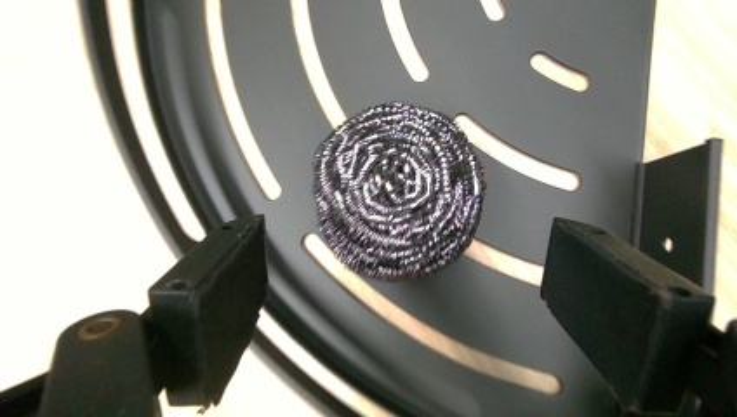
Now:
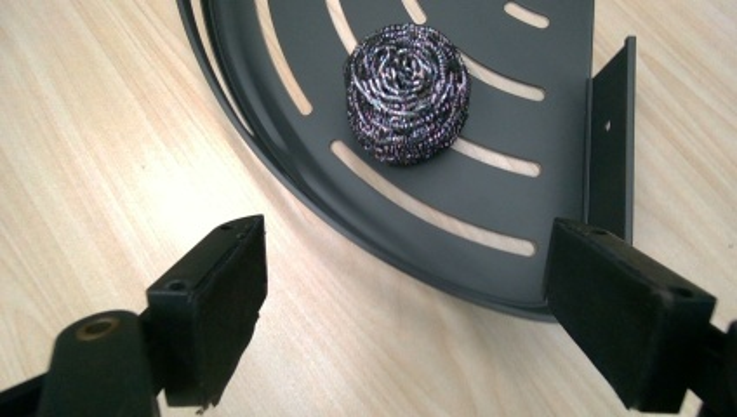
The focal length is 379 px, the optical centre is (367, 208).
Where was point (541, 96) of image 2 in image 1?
[575, 184]
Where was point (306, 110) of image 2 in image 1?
[273, 192]
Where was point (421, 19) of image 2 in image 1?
[421, 75]
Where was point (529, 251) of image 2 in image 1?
[552, 386]
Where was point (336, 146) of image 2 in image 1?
[311, 242]
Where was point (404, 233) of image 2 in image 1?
[395, 358]
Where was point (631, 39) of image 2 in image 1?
[717, 141]
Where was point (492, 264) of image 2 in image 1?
[506, 402]
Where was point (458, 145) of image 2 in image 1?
[465, 246]
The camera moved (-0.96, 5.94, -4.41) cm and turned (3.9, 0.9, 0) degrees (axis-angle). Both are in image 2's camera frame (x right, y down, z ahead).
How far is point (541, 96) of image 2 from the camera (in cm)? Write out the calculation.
Match in image 1: (575, 184)
Lens distortion: small
Corrected for the turn = (575, 184) rotated by (-3.9, -0.9, 0) degrees = (567, 210)
Shift in y = 210 − 96 = 114 px
Pixels from centre = 210 − 208 = 2 px
Depth = (focal length × move down − pixels from centre × move ahead) / shift = (379 × 5.94 − 2 × (-4.41)) / 114 = (2251.26 − (-8.82)) / 114 = 2260.08 / 114 = 19.8 cm
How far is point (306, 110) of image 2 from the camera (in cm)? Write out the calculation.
Match in image 1: (273, 192)
Lens distortion: small
Corrected for the turn = (273, 192) rotated by (-3.9, -0.9, 0) degrees = (267, 218)
Shift in y = 218 − 110 = 108 px
Pixels from centre = 218 − 208 = 10 px
Depth = (focal length × move down − pixels from centre × move ahead) / shift = (379 × 5.94 − 10 × (-4.41)) / 108 = (2251.26 − (-44.1)) / 108 = 2295.36 / 108 = 21.3 cm
